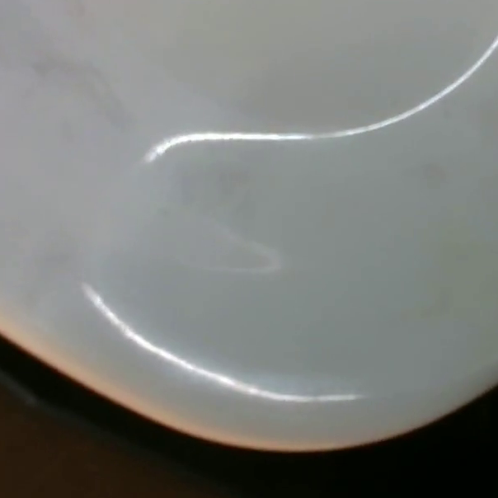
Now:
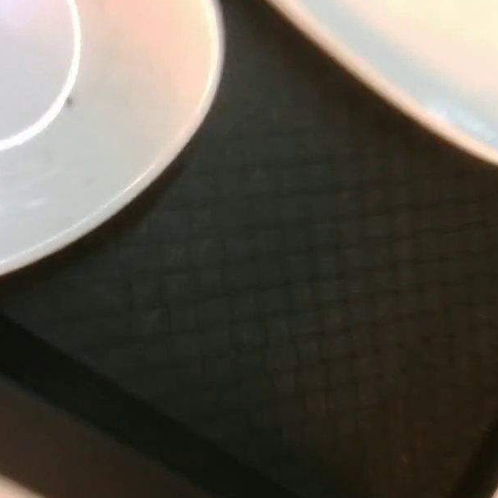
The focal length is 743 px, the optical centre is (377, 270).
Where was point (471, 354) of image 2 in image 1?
out of view
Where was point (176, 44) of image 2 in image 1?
out of view
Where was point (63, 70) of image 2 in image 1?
out of view
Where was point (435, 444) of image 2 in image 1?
out of view
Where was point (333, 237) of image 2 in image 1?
out of view
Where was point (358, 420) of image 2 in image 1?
out of view
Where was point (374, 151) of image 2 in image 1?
out of view
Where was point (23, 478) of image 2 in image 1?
out of view
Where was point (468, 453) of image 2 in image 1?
out of view
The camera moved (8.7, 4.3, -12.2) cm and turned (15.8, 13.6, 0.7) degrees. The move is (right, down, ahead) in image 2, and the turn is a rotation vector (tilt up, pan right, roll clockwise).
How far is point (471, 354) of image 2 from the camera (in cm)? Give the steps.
In image 1: out of view, so can't triangulate
Depth by eye ≈ 29.6 cm
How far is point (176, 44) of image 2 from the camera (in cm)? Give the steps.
In image 1: out of view, so can't triangulate
Depth by eye ≈ 21.9 cm
